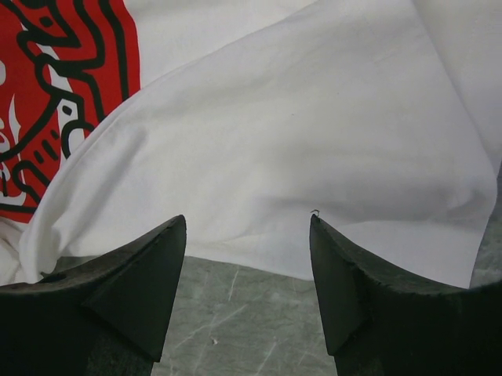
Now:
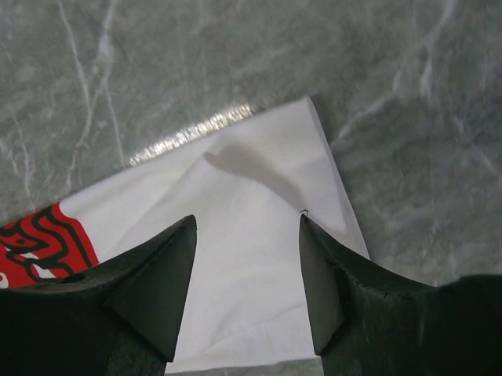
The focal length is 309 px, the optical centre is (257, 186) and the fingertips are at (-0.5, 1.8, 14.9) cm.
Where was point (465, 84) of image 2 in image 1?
out of view
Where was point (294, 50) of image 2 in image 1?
out of view
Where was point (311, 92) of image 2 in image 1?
out of view
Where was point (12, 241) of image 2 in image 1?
[35, 18]
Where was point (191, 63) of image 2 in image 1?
out of view
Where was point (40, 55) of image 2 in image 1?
out of view
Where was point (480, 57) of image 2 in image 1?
out of view
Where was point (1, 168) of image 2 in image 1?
out of view
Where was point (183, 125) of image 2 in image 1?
out of view
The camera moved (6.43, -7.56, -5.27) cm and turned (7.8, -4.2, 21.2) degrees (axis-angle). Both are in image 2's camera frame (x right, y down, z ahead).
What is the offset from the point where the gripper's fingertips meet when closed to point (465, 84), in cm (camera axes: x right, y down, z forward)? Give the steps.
In image 1: out of view, so can't triangulate
Estimated depth ≈ 17.5 cm
Right of the camera ≈ 12.0 cm
Down from the camera ≈ -5.9 cm
Offset = (right, down, depth) - fingertips = (12.0, -5.9, 17.5) - (-0.5, 1.8, 14.9) = (12.5, -7.7, 2.6) cm
Between the fingers? no
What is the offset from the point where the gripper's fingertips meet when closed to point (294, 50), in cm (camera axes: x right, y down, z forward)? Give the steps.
In image 1: out of view, so can't triangulate
Estimated depth ≈ 19.3 cm
Right of the camera = (x - centre x) * depth / focal length = (294 - 257) * 19.3 / 309 = 2.3 cm
Down from the camera = (y - centre y) * depth / focal length = (50 - 186) * 19.3 / 309 = -8.5 cm
Offset = (right, down, depth) - fingertips = (2.3, -8.5, 19.3) - (-0.5, 1.8, 14.9) = (2.8, -10.3, 4.4) cm
Between the fingers? no
